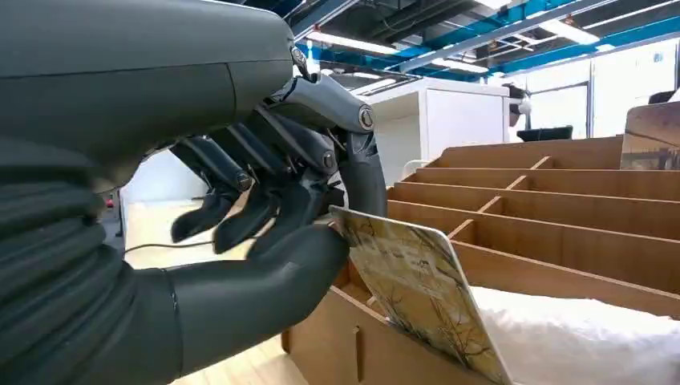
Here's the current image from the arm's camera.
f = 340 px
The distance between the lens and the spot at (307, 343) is 20.1 centimetres.
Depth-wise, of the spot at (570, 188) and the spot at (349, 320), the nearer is the spot at (349, 320).
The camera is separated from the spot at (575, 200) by 16.0 centimetres.
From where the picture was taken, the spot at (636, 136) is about 17.6 centimetres away.
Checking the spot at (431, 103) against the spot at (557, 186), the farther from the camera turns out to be the spot at (431, 103).
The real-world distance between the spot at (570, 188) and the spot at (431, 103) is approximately 35.6 centimetres.
